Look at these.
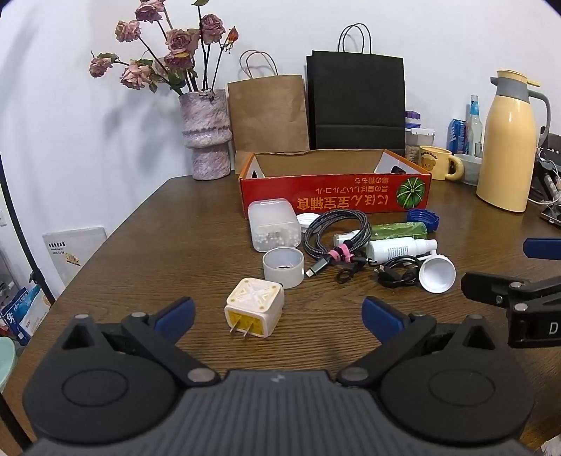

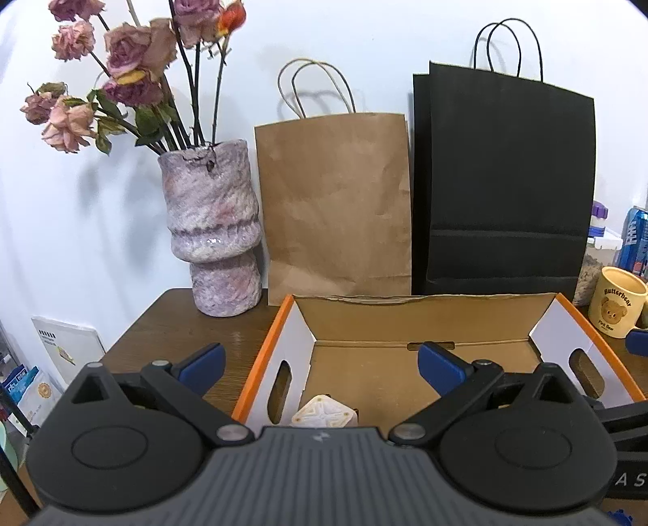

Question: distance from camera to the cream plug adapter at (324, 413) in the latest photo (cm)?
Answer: about 22.6 centimetres

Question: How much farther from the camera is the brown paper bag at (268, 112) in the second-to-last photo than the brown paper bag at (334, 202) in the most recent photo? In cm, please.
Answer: 26.5 centimetres

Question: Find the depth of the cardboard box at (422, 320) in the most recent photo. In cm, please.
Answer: about 33.2 centimetres

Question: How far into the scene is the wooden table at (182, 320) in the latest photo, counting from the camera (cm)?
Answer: about 42.8 centimetres

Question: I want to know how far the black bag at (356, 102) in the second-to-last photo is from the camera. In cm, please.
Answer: about 60.2 centimetres

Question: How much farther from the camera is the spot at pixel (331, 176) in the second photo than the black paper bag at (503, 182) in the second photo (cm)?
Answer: about 7.3 centimetres

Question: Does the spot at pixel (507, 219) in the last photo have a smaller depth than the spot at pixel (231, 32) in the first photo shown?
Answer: yep

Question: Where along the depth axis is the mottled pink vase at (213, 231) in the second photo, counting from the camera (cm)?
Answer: about 36.7 centimetres

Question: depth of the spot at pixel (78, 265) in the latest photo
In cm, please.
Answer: about 57.8 centimetres

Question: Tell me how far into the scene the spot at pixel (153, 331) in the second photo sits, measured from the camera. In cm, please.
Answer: about 40.0 centimetres

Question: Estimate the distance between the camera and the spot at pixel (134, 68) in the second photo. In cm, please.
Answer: about 20.6 centimetres

